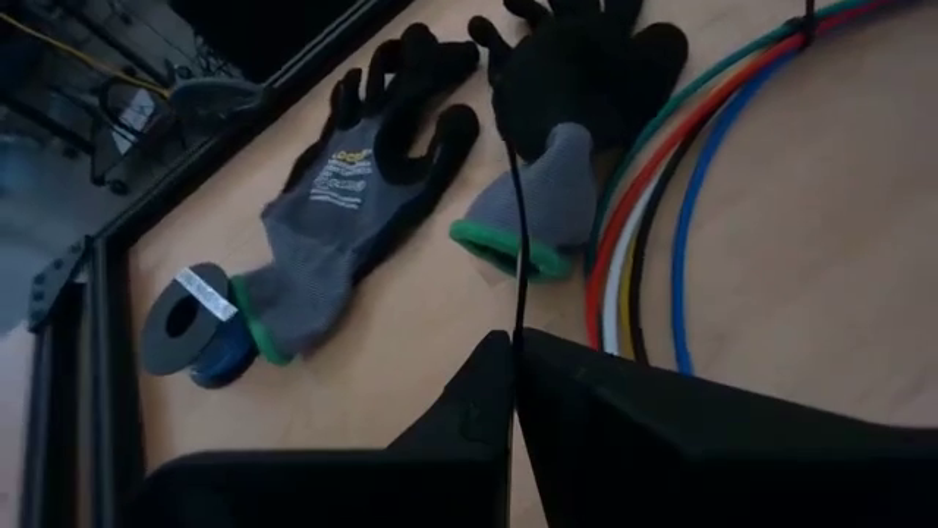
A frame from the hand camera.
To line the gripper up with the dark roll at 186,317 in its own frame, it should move 6.9 inches left and 2.5 inches down.
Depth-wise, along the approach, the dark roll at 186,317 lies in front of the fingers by 5.9 inches.
